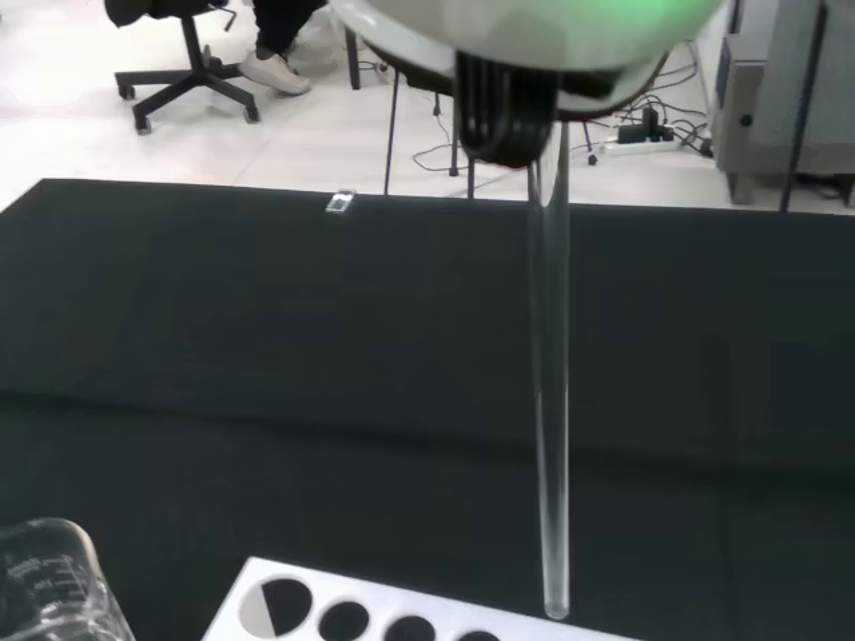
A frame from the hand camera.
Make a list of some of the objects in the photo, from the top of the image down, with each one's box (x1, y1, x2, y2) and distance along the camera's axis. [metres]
black office chair: [115, 0, 261, 135]; 3.029 m
white power strip: [593, 136, 681, 158]; 2.660 m
clear glass beaker: [0, 518, 134, 641]; 0.408 m

